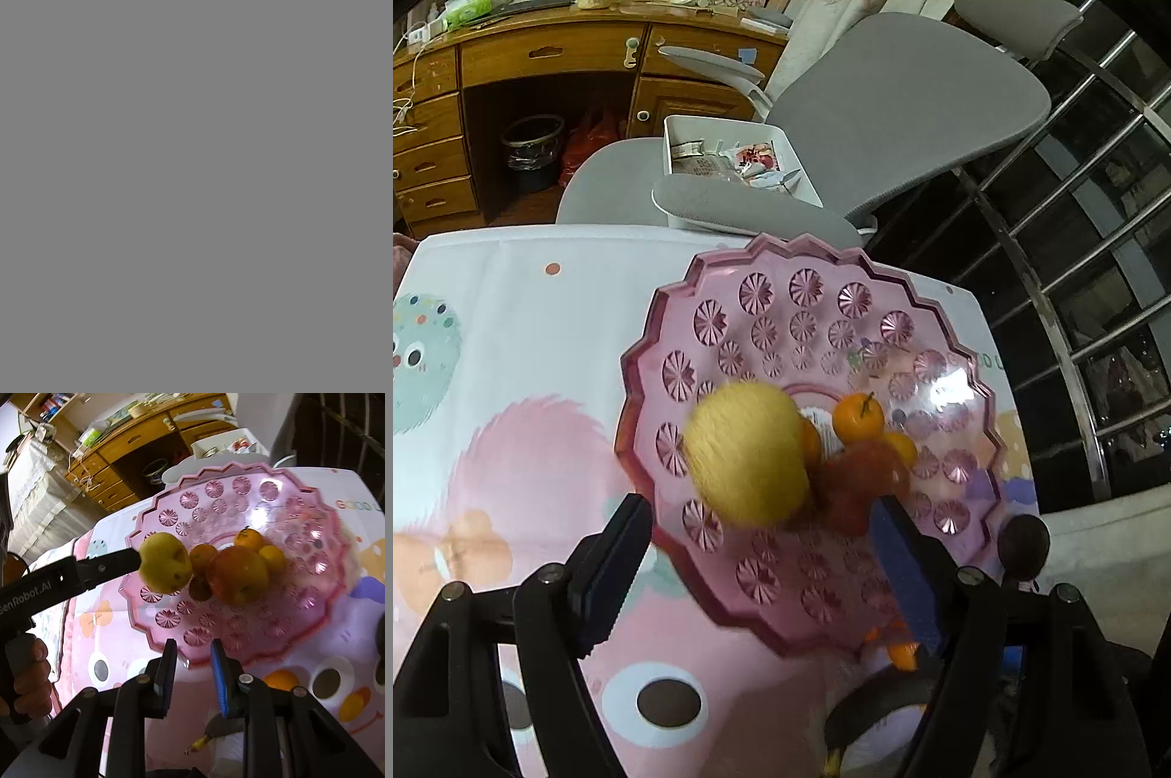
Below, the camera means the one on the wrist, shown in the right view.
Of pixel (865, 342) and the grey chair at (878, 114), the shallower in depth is pixel (865, 342).
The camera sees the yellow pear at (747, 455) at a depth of 16.0 centimetres.
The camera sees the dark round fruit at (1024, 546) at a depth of 27.6 centimetres.
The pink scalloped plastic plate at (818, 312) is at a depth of 28.1 centimetres.
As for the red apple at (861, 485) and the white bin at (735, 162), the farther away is the white bin.
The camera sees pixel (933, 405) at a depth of 28.9 centimetres.
